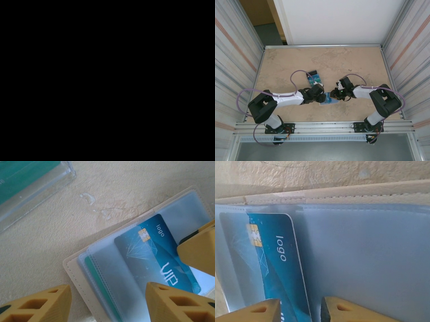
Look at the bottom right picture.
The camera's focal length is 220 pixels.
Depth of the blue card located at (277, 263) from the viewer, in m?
0.096 m
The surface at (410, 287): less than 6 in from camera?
yes
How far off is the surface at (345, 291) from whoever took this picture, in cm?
8.4 cm
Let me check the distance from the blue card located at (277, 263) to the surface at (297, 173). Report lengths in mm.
39 mm
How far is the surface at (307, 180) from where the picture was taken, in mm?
85 mm
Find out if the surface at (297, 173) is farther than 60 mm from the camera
yes
